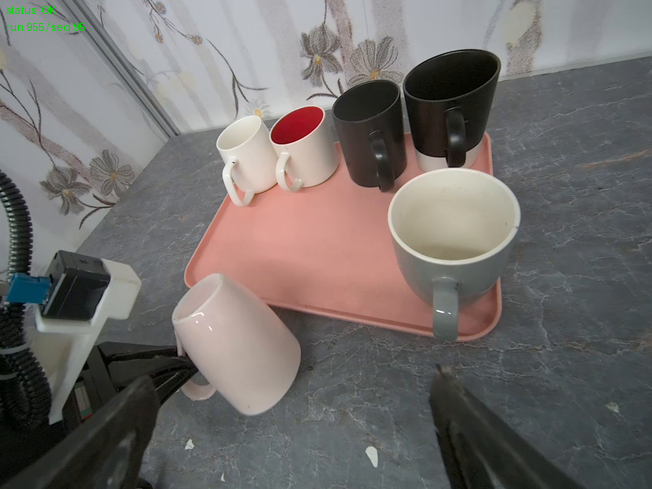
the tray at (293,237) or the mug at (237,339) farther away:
The tray
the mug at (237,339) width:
11cm
